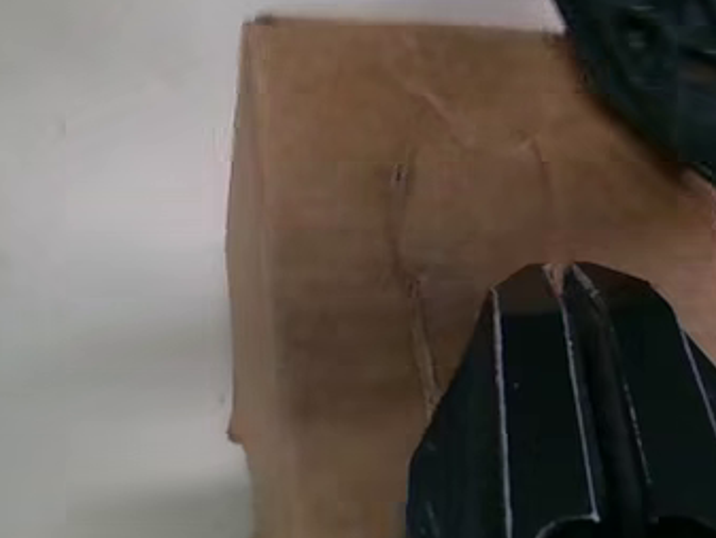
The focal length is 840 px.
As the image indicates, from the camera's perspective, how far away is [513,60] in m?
0.123

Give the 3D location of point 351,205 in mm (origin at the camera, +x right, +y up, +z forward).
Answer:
(-1, 8, 108)

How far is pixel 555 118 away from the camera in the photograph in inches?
4.62

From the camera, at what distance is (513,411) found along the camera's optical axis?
0.067m

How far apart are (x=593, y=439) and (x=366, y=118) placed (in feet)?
0.209

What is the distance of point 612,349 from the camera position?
7.2 centimetres

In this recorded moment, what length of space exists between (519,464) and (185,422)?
10.4cm

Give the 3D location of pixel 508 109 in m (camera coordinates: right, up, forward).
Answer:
(0.022, 0.023, 0.118)

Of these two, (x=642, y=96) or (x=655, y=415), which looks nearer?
(x=655, y=415)

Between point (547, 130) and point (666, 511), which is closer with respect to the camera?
point (666, 511)

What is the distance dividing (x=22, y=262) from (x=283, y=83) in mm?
78

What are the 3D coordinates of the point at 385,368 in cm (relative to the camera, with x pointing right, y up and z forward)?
(0.3, -1.2, 9.8)

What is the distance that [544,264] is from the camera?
4.13 inches

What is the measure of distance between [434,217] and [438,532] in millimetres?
53

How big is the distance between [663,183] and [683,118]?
1.1 cm

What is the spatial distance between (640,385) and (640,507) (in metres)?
0.011

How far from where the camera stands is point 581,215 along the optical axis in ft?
0.361

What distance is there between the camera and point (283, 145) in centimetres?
11.2

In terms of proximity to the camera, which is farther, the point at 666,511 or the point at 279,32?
the point at 279,32

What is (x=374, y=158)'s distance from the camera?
4.41 inches

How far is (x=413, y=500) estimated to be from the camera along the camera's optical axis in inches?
2.60
